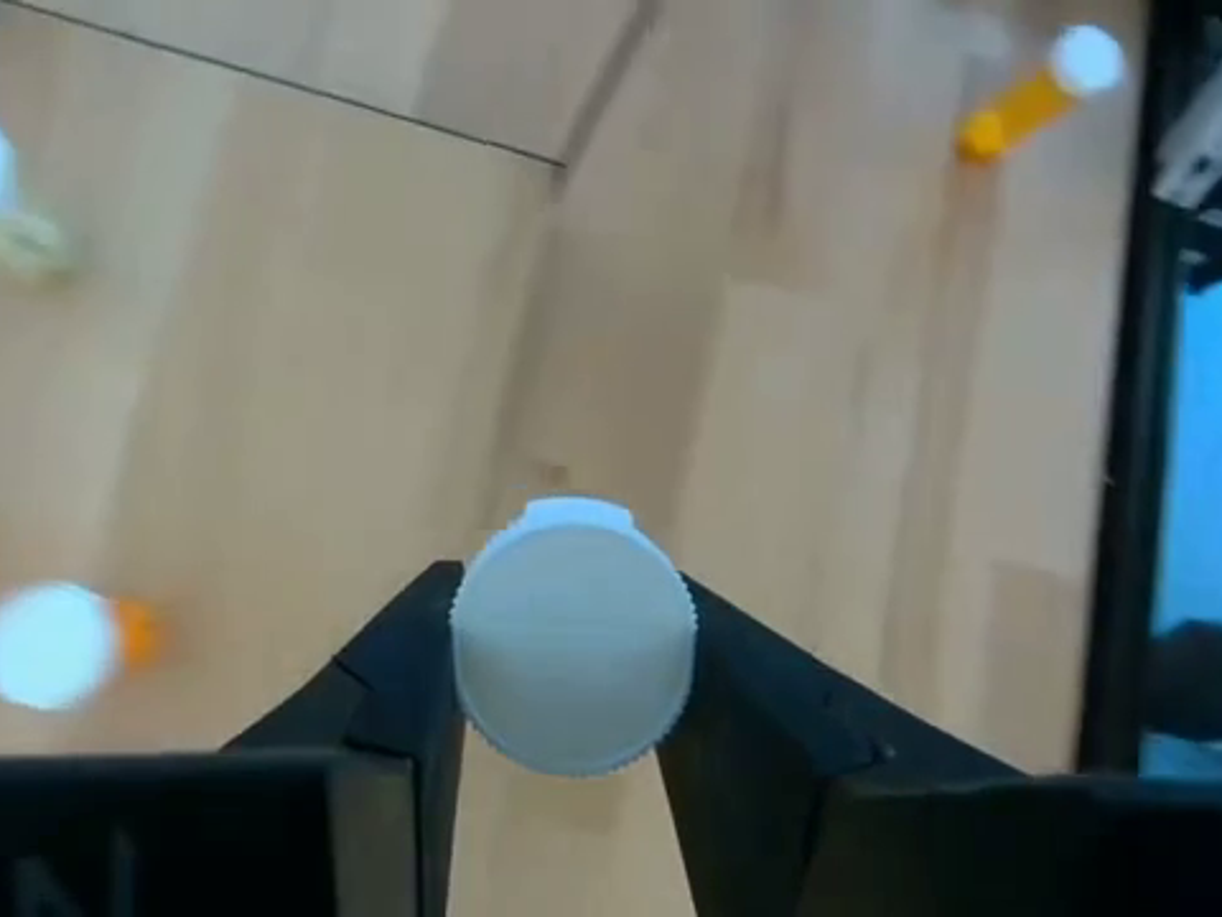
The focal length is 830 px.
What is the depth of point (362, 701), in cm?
6.8
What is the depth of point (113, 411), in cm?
25.4
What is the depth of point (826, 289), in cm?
35.6
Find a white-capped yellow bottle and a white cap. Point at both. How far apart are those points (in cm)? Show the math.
White-capped yellow bottle: pixel (1083, 72), depth ≈ 31.9 cm
White cap: pixel (574, 610), depth ≈ 8.9 cm
Offset in the image plane ≈ 28.0 cm
Depth offset = 31.9 − 8.9 = 23.0 cm
Total distance = √(offset in the image plane² + depth offset²) = √(28.0² + 23.0²) = 36.2 cm
